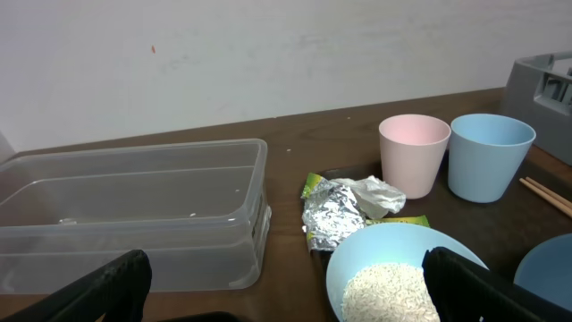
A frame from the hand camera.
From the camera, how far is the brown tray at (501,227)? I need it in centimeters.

30.1

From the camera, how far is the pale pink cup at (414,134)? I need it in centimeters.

35.6

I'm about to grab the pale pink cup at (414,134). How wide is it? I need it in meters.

0.064

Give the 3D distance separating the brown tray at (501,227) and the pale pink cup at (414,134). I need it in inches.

5.3

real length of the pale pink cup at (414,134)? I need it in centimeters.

10.0

